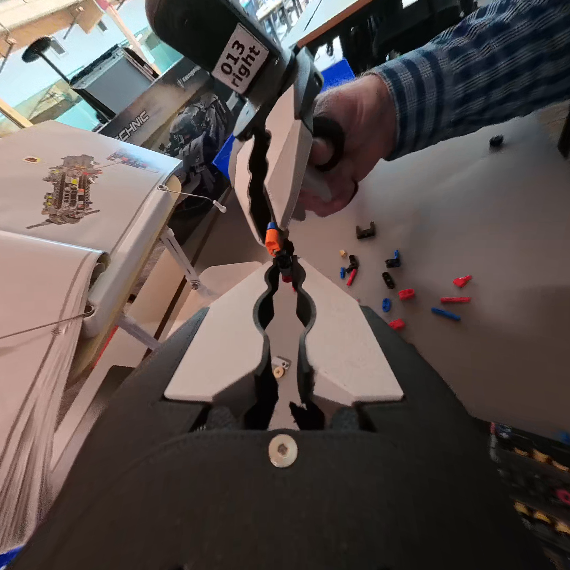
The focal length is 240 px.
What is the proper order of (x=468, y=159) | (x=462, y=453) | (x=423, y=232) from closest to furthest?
1. (x=462, y=453)
2. (x=423, y=232)
3. (x=468, y=159)

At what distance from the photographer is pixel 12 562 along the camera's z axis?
40 millimetres

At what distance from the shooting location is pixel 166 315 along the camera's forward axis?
1.565ft

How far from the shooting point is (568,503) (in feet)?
0.406

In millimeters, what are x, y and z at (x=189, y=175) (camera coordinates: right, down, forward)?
(-240, -276, 601)

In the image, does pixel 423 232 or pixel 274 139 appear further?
pixel 423 232

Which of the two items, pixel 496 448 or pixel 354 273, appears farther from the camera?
pixel 354 273

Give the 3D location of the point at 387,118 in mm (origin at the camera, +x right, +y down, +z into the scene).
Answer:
(91, -148, 212)

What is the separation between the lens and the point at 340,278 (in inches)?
12.50

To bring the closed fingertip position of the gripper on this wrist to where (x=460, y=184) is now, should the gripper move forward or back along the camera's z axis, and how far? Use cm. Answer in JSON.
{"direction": "forward", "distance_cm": 15.4}

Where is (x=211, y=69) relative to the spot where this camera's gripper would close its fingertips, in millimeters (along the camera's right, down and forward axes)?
(-57, -150, 31)

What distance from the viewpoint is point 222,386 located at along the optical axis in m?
0.065

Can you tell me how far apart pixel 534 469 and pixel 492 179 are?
297 millimetres

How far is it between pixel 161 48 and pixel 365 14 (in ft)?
16.972

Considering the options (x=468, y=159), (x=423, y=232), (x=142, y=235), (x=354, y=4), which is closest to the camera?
(x=142, y=235)

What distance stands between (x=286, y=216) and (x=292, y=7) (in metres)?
7.137

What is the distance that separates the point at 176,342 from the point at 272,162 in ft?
0.357

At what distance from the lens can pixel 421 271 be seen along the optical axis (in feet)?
0.879

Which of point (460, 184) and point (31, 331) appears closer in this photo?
point (31, 331)

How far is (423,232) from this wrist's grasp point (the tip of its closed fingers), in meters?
0.228

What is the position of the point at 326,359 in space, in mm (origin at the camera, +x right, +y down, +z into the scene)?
(13, 23, 73)

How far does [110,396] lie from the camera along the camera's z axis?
421 millimetres

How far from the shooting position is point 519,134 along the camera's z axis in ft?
0.996

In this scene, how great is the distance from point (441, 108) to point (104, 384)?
63.6 centimetres

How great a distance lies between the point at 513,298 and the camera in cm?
21.2

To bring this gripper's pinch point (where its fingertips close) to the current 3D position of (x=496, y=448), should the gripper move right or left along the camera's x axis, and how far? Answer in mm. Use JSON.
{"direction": "right", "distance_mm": 132}
